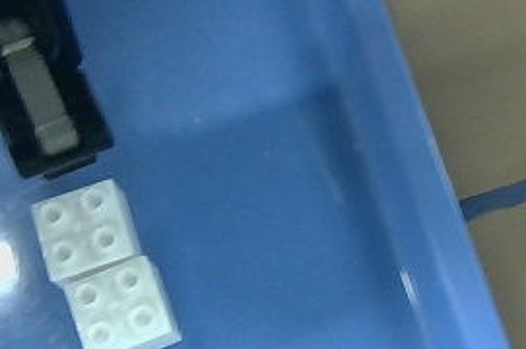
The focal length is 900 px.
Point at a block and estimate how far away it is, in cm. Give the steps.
Pixel: (119, 303)
Edges: (77, 329), (165, 297)
Size in the image = √((165 − 77)² + (329 − 297)²) = 94 px
Actual size ≈ 3.3 cm
Depth = focal length × actual size ÷ size in the image = 900 × 3.3 ÷ 94 = 31.6 cm
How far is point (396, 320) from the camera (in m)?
0.35
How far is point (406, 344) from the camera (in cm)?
35.1
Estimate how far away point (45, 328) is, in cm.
35.0
